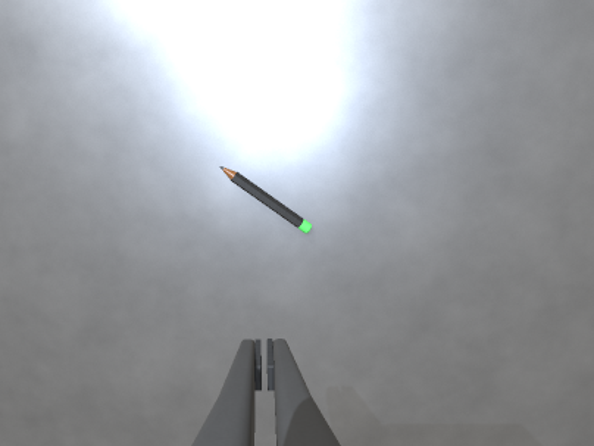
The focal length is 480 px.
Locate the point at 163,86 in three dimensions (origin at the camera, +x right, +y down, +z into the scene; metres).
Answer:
(-0.101, -0.103, 0.349)

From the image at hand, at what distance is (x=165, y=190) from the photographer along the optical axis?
376 mm

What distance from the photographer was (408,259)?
15.89 inches

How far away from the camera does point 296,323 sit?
421mm

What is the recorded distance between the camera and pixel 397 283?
1.347 ft

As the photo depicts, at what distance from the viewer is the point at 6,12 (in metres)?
0.326

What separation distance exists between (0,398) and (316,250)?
0.336m

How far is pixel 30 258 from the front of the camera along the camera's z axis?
39.2 cm

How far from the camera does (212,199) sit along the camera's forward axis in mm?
380

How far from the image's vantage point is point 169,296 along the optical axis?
408 millimetres

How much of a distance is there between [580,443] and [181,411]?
37.0cm

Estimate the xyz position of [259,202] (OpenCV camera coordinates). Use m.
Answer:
(-0.031, -0.017, 0.382)
